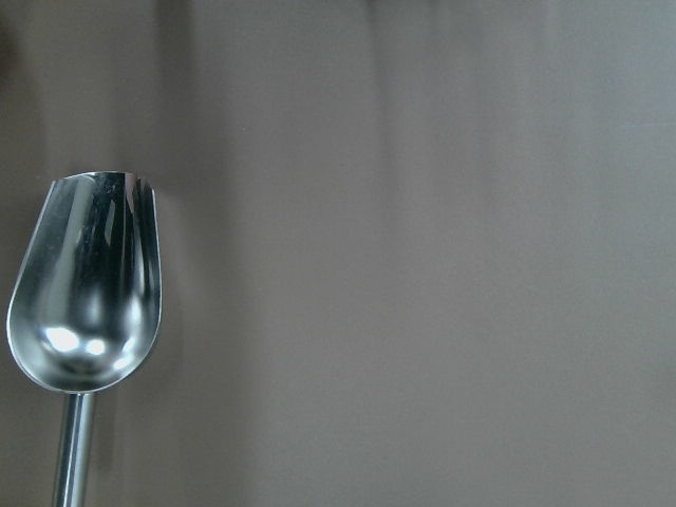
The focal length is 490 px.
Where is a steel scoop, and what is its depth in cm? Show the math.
Position in the image: (90, 285)
Opposite edges: (8, 315), (147, 356)
Size in the image = √((147 − 8)² + (356 − 315)²) = 145 px
Real size ≈ 9.0 cm
Depth = focal length × real size / size in the image = 490 × 9.0 / 145 = 30.4 cm
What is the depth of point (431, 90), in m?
0.344
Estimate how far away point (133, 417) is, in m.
0.352
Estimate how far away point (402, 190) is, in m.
0.346
